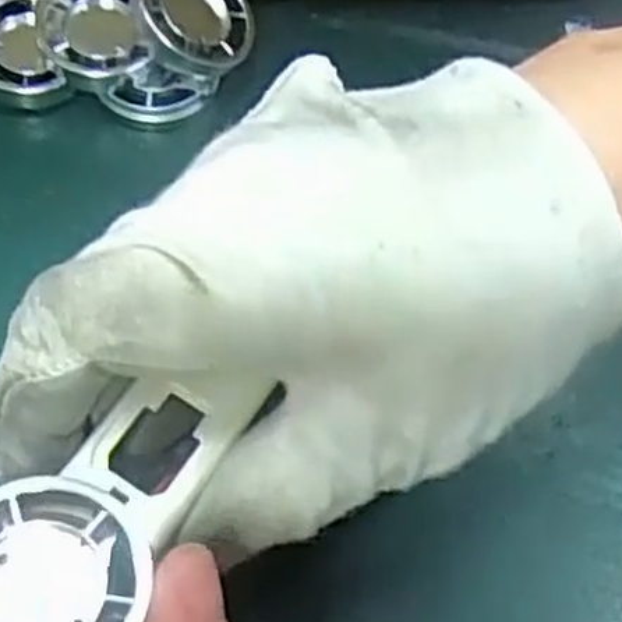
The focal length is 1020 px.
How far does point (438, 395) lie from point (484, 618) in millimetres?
87

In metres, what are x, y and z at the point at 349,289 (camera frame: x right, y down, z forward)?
(0.006, -0.004, 0.171)

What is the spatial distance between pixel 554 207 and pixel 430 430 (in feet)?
0.156

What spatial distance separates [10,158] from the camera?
0.994ft

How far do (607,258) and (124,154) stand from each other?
0.160 metres

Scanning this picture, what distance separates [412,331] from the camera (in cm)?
17.8

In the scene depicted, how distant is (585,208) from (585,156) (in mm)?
11

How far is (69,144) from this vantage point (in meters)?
0.304

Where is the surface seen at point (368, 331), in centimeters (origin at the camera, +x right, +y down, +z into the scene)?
(1.0, 0.3, 17.5)

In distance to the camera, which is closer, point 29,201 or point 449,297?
point 449,297

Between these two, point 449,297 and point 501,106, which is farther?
point 501,106

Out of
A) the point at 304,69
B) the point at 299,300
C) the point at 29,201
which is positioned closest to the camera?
the point at 299,300

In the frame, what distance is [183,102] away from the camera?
0.999 ft

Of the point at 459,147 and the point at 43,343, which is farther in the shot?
the point at 459,147

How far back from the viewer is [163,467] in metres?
0.199

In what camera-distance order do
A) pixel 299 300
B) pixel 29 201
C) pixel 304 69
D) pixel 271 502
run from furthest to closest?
pixel 29 201 → pixel 304 69 → pixel 271 502 → pixel 299 300

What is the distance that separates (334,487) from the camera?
19.4cm

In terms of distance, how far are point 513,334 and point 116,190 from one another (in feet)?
0.497

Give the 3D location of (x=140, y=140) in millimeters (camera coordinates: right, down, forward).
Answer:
(-52, -52, 306)

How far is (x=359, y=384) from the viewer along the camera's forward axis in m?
0.182

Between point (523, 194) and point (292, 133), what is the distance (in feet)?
0.150

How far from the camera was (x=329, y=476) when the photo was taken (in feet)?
0.633

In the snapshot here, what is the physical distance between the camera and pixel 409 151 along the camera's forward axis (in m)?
0.192
